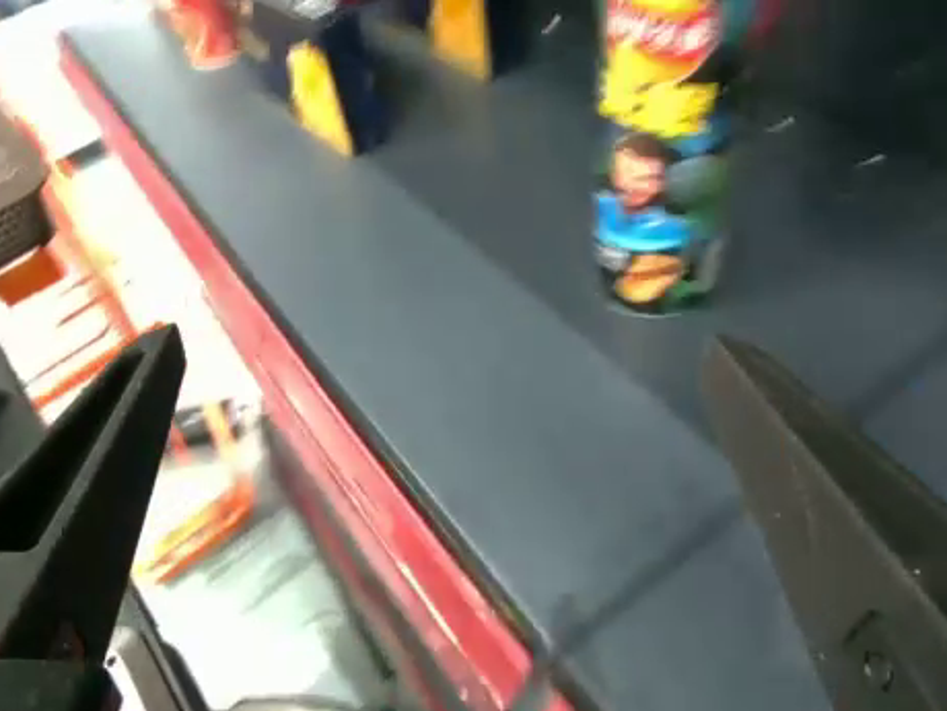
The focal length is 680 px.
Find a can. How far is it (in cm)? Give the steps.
Pixel: (670, 38)
Edges: (603, 152), (724, 159)
Apparent span = sqrt((724 - 603)^2 + (159 - 152)^2) = 121 px
Actual span ≈ 5.4 cm
Distance from the camera = focal length * actual span / apparent span = 680 * 5.4 / 121 = 30.3 cm
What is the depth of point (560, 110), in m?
0.492
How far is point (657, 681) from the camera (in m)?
0.264
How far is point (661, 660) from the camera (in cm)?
26.8
